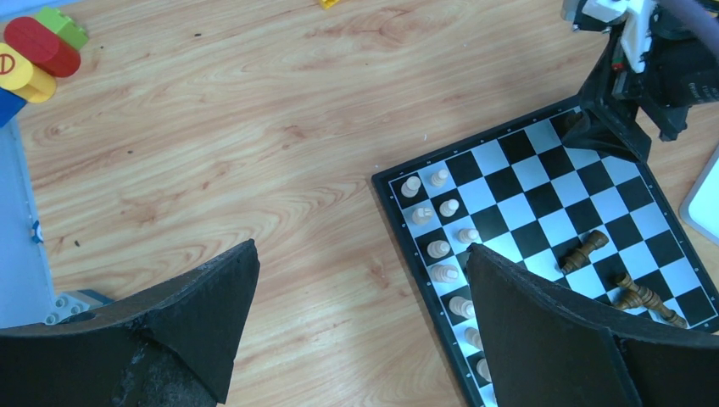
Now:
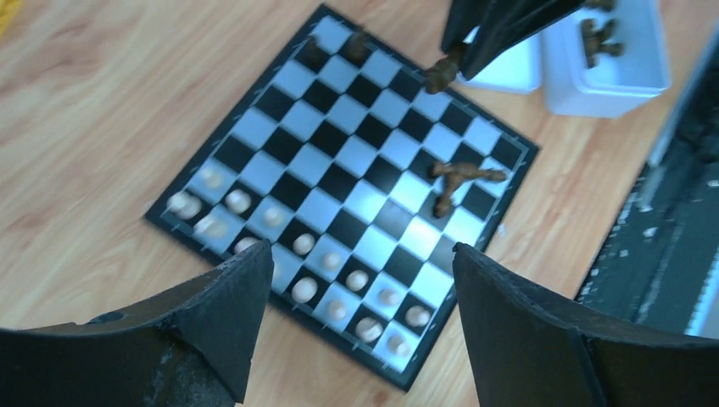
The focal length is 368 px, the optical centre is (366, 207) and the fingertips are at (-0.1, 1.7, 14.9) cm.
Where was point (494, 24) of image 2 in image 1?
out of view
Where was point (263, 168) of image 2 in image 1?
[480, 192]
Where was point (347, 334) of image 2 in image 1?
[468, 361]
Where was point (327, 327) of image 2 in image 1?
[458, 345]
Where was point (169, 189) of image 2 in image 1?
[402, 165]
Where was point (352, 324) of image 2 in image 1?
[476, 356]
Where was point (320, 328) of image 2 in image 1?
[450, 342]
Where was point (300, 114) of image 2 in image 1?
[531, 167]
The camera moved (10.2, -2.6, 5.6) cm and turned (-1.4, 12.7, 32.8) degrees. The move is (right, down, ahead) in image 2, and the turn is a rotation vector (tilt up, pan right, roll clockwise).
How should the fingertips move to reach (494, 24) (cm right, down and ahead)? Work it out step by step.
In image 1: out of view, so can't triangulate
Depth by eye ≈ 20.2 cm
Right of the camera = (x - centre x) · depth / focal length = (494 - 366) · 20.2 / 368 = 7.0 cm
Down from the camera = (y - centre y) · depth / focal length = (24 - 207) · 20.2 / 368 = -10.0 cm
Offset = (right, down, depth) - fingertips = (7.0, -10.0, 20.2) - (-0.1, 1.7, 14.9) = (7.1, -11.7, 5.3) cm
Between the fingers? no
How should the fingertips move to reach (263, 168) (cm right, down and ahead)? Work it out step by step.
In image 1: (480, 192)
Lens distortion: small
With the camera's turn undone = (480, 192) rotated by (1.4, -12.7, -32.8) degrees = (372, 149)
Parallax in x = 372 - 263 = 109 px
Pixels from centre = 372 - 366 = 6 px
Depth = (focal length · move right - pixels from centre · move ahead) / parallax = (368 · 10.2 - 6 · 5.6) / 109 = (3753.6 - 33.6) / 109 = 3720 / 109 = 34.1 cm
Right of the camera = (x - centre x) · depth / focal length = (263 - 366) · 34.1 / 368 = -9.5 cm
Down from the camera = (y - centre y) · depth / focal length = (168 - 207) · 34.1 / 368 = -3.6 cm
Offset = (right, down, depth) - fingertips = (-9.5, -3.6, 34.1) - (-0.1, 1.7, 14.9) = (-9.4, -5.3, 19.2) cm
Between the fingers? no
